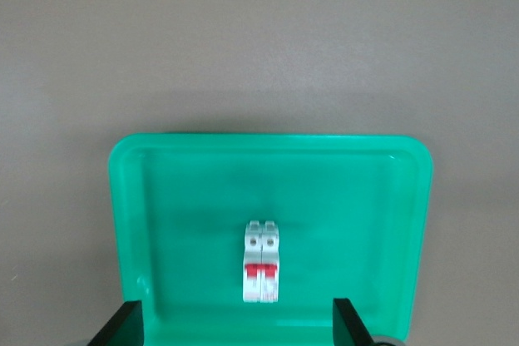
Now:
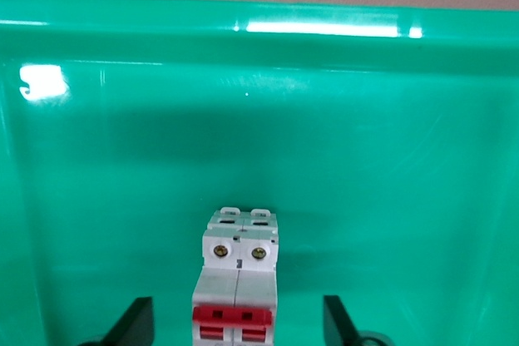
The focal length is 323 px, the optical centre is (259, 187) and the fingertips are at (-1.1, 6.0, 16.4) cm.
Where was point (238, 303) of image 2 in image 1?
[262, 263]
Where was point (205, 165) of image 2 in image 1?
[241, 200]
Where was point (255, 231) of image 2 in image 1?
[268, 233]
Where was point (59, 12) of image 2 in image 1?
[171, 141]
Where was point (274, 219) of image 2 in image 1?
[276, 227]
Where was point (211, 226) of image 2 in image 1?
[248, 230]
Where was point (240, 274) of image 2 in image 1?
[263, 252]
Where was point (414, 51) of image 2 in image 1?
[340, 148]
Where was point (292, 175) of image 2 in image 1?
[285, 204]
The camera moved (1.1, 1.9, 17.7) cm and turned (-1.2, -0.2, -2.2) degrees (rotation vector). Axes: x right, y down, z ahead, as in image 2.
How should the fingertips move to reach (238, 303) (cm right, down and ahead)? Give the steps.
Match in image 1: (262, 263)
Lens distortion: small
Without the rotation = (262, 263) rotated by (1.2, 0.2, 2.2) degrees = (260, 256)
Shift in y = 256 − 303 = -47 px
Pixels from centre = 256 − 187 = 69 px
Depth = (focal length × move down − pixels from centre × move ahead) / shift = (323 × 1.9 − 69 × 17.7) / (-47) = (613.7 − 1221.3) / (-47) = -607.6 / (-47) = 12.9 cm
Right of the camera = (x − centre x) × depth / focal length = (238 − 259) × 12.9 / 323 = -0.8 cm
Down from the camera = (y − centre y) × depth / focal length = (303 − 187) × 12.9 / 323 = 4.6 cm
Offset = (right, down, depth) − fingertips = (-0.8, 4.6, 12.9) − (-1.1, 6.0, 16.4) = (0.3, -1.4, -3.5) cm
Between the fingers? maybe
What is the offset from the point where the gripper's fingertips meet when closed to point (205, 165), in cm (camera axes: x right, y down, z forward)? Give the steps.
Match in image 1: (241, 200)
Lens distortion: small
Without the rotation = (241, 200) rotated by (1.2, 0.2, 2.2) degrees = (242, 193)
Shift in x = 242 − 205 = 37 px
Pixels from centre = 242 − 259 = -17 px
Depth = (focal length × move right − pixels from centre × move ahead) / shift = (323 × 1.1 − (-17) × 17.7) / 37 = (355.3 − (-300.9)) / 37 = 656.2 / 37 = 17.7 cm
Right of the camera = (x − centre x) × depth / focal length = (205 − 259) × 17.7 / 323 = -3.0 cm
Down from the camera = (y − centre y) × depth / focal length = (165 − 187) × 17.7 / 323 = -1.2 cm
Offset = (right, down, depth) − fingertips = (-3.0, -1.2, 17.7) − (-1.1, 6.0, 16.4) = (-1.9, -7.2, 1.3) cm
Between the fingers? no
